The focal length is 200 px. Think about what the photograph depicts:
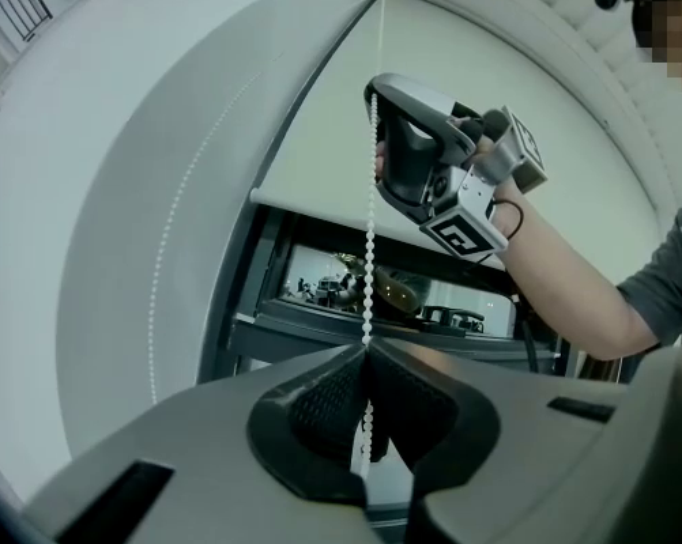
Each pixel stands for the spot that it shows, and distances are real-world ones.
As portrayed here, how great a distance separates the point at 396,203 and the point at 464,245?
77 mm

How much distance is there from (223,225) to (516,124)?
1.280 feet

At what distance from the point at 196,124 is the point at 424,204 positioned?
0.819 ft

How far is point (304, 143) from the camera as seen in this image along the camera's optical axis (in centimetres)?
30.5

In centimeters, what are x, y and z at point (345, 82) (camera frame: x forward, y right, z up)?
(32.1, 0.0, 39.2)

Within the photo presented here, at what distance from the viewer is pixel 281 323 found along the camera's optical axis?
365 millimetres

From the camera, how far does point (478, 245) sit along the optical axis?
154 millimetres

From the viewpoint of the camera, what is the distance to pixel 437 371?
0.070 m

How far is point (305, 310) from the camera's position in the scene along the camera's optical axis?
38.4cm

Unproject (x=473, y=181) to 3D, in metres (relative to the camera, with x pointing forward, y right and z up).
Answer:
(0.132, 0.104, 0.069)

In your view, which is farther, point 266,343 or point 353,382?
point 266,343

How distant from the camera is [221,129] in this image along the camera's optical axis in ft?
0.657

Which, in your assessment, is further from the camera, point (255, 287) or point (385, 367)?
point (255, 287)

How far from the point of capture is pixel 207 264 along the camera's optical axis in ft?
0.920

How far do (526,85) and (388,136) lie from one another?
34.39 inches

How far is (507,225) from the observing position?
0.150m

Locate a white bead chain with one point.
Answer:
(369, 240)
